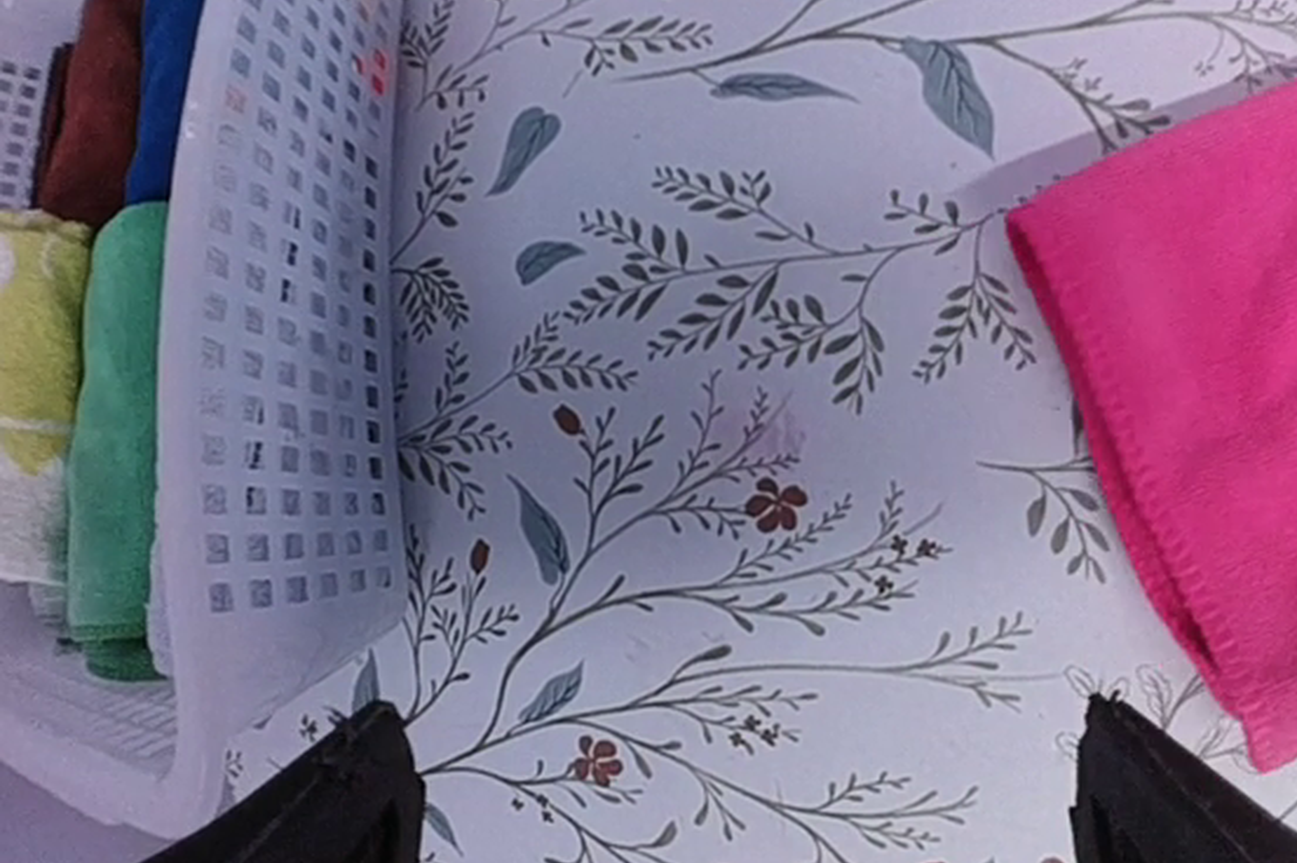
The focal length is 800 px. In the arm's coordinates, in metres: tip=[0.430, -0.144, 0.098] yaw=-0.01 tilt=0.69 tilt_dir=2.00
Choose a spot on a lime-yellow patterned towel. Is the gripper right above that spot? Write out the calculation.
Lime-yellow patterned towel: pixel (50, 310)
Where the gripper would land: (877, 632)
Gap right in the image: about -0.263 m
Gap up in the image: about 0.084 m
Image right, in the arm's axes = (cos(yaw), sin(yaw)) = (cos(-0.01), sin(-0.01)) = (1.000, -0.010)
Image up, in the arm's axes = (-sin(yaw), cos(yaw)) = (0.010, 1.000)
Move = gap right * image right + gap up * image up = -0.263 * (1.000, -0.010) + 0.084 * (0.010, 1.000) = (-0.262, 0.087) m
Target = tip + move = (0.430, -0.144) + (-0.262, 0.087) = (0.168, -0.057) m
Length of the move = sqrt((-0.262)^2 + 0.087^2) = 0.276 m
Lined up (within 0.02 m)? 0.276 >= 0.02, so no
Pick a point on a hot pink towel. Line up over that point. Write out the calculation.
Hot pink towel: pixel (1270, 282)
Where the gripper would land: (877, 632)
Gap right in the image: about 0.096 m
Gap up in the image: about 0.077 m
Image right, in the arm's axes = (cos(yaw), sin(yaw)) = (cos(-0.01), sin(-0.01)) = (1.000, -0.010)
Image up, in the arm's axes = (-sin(yaw), cos(yaw)) = (0.010, 1.000)
Move = gap right * image right + gap up * image up = 0.096 * (1.000, -0.010) + 0.077 * (0.010, 1.000) = (0.097, 0.076) m
Target = tip + move = (0.430, -0.144) + (0.097, 0.076) = (0.527, -0.068) m
Length of the move = sqrt(0.097^2 + 0.076^2) = 0.123 m
Lined up to begin with (within 0.02 m)? 0.123 >= 0.02, so no
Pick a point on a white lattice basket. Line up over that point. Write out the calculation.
White lattice basket: pixel (277, 505)
Where the gripper would land: (877, 632)
Gap right in the image: about -0.124 m
Gap up in the image: about 0.028 m
Image right, in the arm's axes = (cos(yaw), sin(yaw)) = (cos(-0.01), sin(-0.01)) = (1.000, -0.010)
Image up, in the arm's axes = (-sin(yaw), cos(yaw)) = (0.010, 1.000)
Move = gap right * image right + gap up * image up = -0.124 * (1.000, -0.010) + 0.028 * (0.010, 1.000) = (-0.124, 0.029) m
Target = tip + move = (0.430, -0.144) + (-0.124, 0.029) = (0.306, -0.115) m
Length of the move = sqrt((-0.124)^2 + 0.029^2) = 0.127 m
Lined up to begin with (within 0.02 m)? 0.127 >= 0.02, so no
